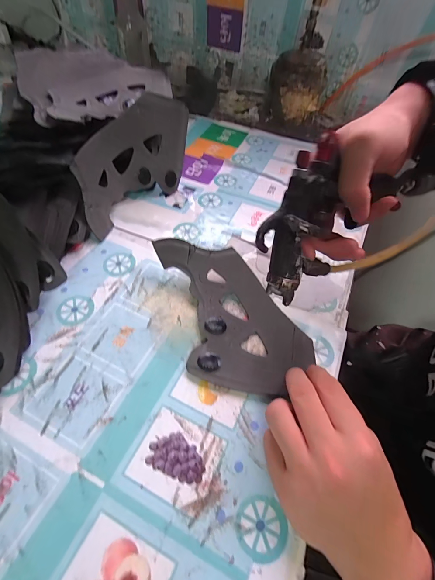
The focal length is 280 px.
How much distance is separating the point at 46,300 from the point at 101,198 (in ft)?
0.520

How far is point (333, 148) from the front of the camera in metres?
0.228

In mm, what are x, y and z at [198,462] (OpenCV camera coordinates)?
(-16, 147, 241)

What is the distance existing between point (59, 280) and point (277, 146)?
49.2 cm

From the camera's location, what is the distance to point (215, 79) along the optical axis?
732 millimetres

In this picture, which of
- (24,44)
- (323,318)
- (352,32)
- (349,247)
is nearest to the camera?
(349,247)

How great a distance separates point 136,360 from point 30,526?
0.143m

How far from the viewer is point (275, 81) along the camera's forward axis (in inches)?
23.42

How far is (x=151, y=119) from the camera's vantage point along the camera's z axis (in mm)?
399

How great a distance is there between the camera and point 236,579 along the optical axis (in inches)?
7.87

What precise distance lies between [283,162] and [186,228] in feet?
0.875

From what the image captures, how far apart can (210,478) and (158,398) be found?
0.081 meters

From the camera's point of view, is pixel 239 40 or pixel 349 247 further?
pixel 239 40

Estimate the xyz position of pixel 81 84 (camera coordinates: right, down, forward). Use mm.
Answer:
(-197, -298, 411)

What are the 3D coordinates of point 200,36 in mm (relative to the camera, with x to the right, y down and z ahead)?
(-42, -616, 688)

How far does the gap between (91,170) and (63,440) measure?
12.70 inches

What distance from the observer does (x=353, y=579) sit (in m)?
0.203

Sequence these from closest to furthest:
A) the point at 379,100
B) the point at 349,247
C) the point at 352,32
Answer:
the point at 349,247
the point at 352,32
the point at 379,100

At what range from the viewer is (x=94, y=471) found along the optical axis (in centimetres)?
23.4

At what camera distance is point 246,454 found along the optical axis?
0.246m

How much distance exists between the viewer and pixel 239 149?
0.562 metres

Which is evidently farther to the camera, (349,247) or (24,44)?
(24,44)

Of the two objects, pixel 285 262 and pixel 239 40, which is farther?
pixel 239 40
